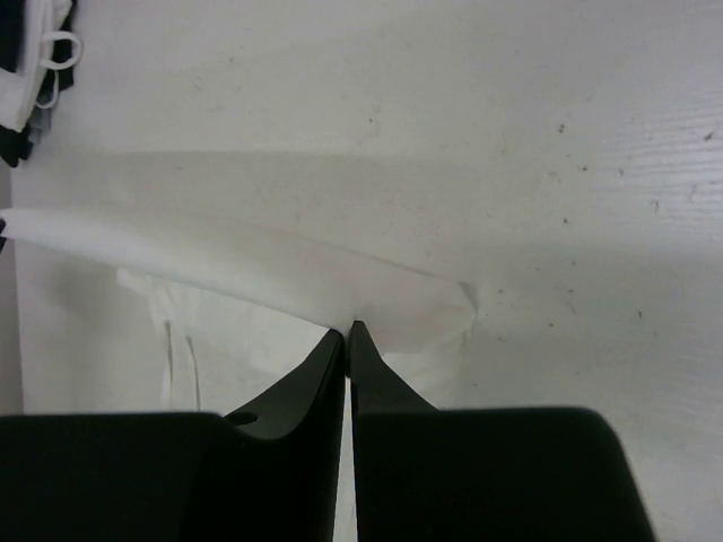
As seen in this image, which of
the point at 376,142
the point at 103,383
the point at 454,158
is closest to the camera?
the point at 454,158

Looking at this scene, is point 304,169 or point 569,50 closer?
point 569,50

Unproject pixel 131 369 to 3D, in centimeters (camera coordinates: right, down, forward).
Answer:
(-22.8, 9.3, 43.3)

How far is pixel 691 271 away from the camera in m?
0.17

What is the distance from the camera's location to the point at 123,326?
0.44 meters

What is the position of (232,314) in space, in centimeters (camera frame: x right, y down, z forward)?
(-9.9, 3.0, 33.3)

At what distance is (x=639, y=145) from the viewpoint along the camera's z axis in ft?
0.58

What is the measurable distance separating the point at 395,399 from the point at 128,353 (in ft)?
1.40

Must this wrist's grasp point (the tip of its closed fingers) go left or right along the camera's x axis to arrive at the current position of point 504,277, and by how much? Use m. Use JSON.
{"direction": "right", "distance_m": 0.072}

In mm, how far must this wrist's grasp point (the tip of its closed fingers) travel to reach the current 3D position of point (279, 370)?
172

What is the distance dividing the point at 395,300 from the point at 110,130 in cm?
35.7

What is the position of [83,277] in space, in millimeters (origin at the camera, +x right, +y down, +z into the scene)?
(-307, 2, 482)

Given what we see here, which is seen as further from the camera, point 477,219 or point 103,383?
point 103,383

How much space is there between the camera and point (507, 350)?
213 millimetres

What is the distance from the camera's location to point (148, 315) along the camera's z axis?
40.5 centimetres

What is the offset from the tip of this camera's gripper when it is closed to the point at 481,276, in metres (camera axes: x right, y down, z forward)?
(0.063, -0.019, 0.069)

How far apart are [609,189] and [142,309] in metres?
0.39

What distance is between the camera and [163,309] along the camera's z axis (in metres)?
0.39

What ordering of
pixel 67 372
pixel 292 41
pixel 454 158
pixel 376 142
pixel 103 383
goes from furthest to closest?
pixel 67 372
pixel 103 383
pixel 292 41
pixel 376 142
pixel 454 158

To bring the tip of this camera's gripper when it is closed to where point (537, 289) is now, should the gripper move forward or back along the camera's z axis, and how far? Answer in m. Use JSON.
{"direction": "forward", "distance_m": 0.054}

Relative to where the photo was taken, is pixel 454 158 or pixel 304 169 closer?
pixel 454 158

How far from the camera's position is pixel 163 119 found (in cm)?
36.9

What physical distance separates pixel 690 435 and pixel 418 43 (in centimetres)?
21.6

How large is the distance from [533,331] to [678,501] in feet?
0.28

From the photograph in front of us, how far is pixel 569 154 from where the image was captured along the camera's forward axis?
0.628 ft

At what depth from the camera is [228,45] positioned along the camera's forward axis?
12.39 inches

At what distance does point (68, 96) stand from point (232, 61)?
27.6 cm
